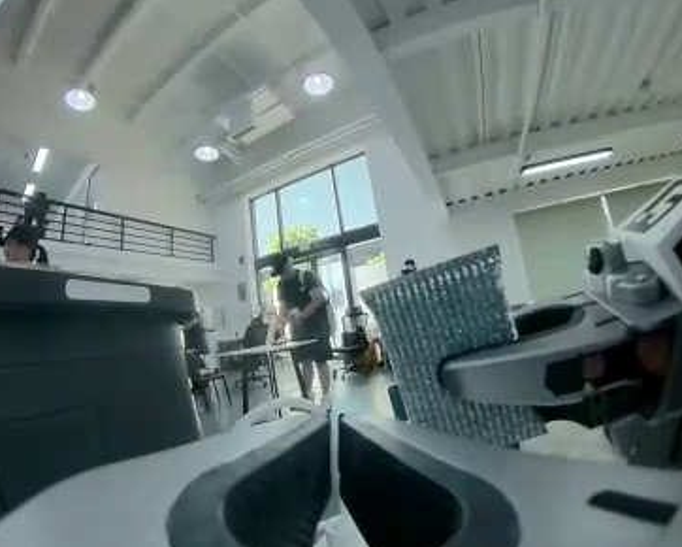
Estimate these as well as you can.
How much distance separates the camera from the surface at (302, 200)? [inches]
259.6 inches.
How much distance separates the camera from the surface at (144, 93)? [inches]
167.1 inches.
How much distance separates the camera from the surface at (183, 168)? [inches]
259.2 inches.
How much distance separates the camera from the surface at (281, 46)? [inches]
146.3 inches.
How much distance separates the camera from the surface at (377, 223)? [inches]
226.5 inches.
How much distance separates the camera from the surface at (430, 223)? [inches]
207.5 inches.
